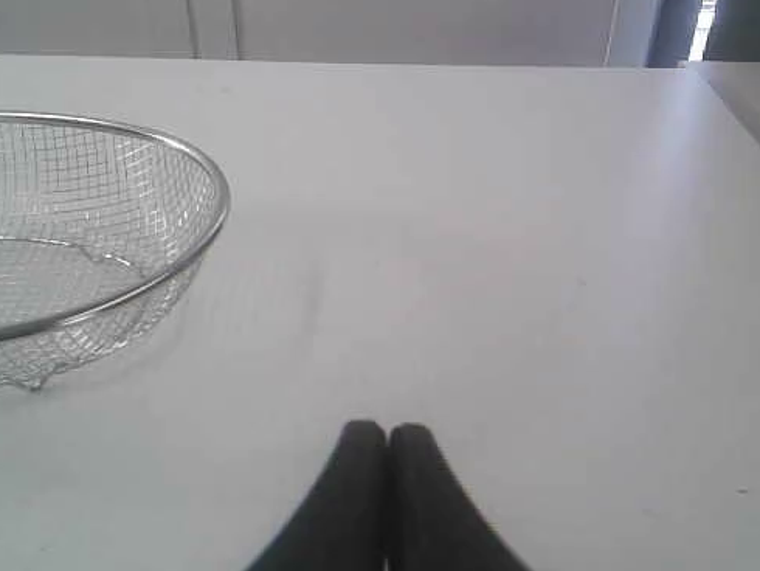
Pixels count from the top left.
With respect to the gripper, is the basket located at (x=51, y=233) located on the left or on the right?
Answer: left
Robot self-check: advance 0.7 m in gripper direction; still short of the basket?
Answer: Nope.
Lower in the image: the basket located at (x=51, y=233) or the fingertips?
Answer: The fingertips.
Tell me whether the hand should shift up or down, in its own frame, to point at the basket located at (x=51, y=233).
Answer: Down.
